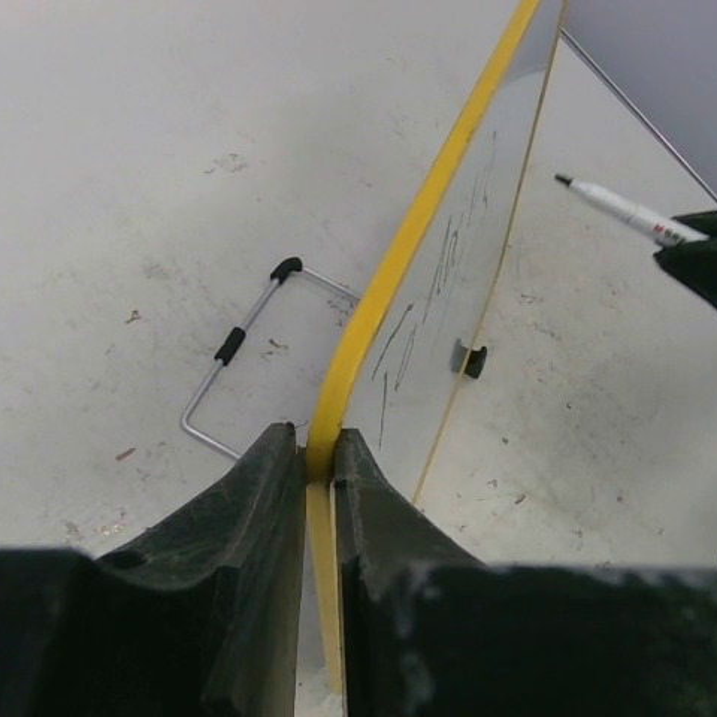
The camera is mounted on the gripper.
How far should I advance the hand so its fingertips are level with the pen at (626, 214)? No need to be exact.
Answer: It's 14 centimeters.
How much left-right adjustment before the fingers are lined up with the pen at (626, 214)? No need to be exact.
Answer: That's 12 centimeters right.
